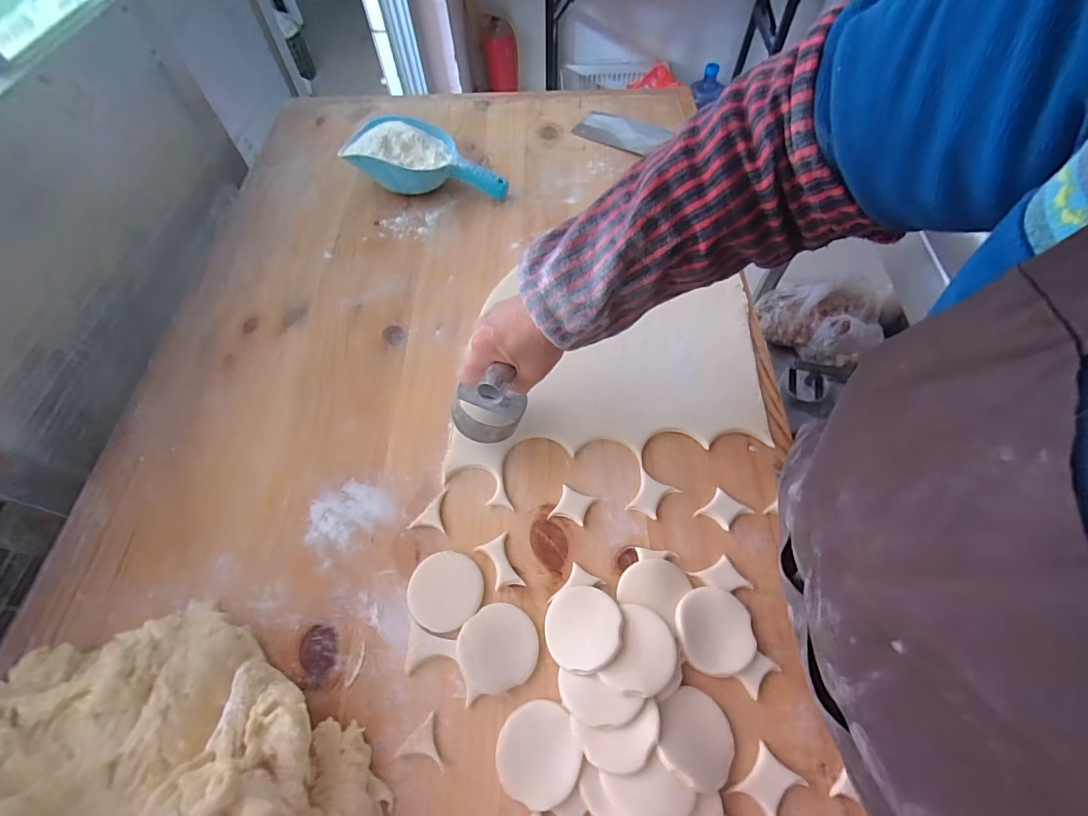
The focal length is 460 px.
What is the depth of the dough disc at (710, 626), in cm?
41.3
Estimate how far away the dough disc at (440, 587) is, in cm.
44.0
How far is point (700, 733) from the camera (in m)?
0.373
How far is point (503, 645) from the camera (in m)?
0.407
